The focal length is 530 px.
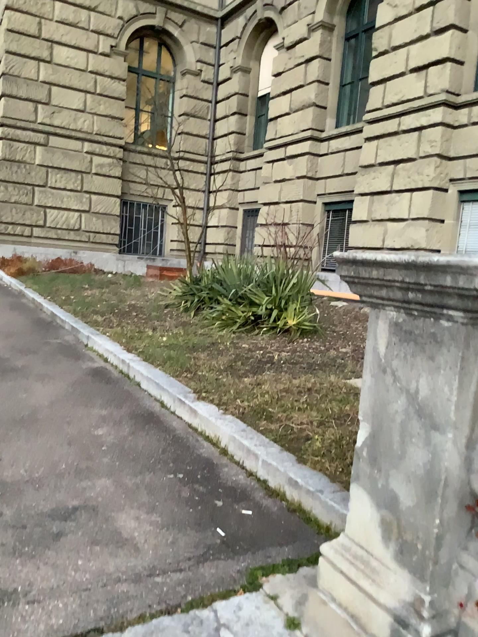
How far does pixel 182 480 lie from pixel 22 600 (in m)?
0.96

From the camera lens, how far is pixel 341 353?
439 cm

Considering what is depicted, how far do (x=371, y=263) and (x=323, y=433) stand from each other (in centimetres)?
141

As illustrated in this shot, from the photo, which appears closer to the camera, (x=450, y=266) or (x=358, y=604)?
(x=450, y=266)

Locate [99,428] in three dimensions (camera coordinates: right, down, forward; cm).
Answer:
(-77, 65, 294)

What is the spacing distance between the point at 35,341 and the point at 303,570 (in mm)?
3864

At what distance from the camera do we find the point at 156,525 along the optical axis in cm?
198

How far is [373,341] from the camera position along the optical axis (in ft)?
5.09

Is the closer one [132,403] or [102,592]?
[102,592]

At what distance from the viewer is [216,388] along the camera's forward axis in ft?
11.4

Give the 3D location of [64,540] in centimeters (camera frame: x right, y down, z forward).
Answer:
(-60, 79, 182)

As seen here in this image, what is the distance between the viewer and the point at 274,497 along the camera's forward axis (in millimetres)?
2396

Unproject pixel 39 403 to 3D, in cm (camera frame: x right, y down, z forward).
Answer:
(-124, 57, 330)

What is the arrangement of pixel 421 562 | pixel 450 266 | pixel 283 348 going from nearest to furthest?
1. pixel 450 266
2. pixel 421 562
3. pixel 283 348

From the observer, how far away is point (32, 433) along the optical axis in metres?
2.80

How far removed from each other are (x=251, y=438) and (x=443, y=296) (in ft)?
5.25

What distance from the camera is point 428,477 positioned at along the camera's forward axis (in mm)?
1349

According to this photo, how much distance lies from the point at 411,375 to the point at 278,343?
136 inches

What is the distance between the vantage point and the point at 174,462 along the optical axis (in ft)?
8.41

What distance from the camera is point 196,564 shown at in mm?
1734

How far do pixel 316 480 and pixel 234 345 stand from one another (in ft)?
8.57

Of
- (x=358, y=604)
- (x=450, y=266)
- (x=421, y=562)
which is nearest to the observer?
(x=450, y=266)

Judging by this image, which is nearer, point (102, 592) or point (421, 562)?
point (421, 562)
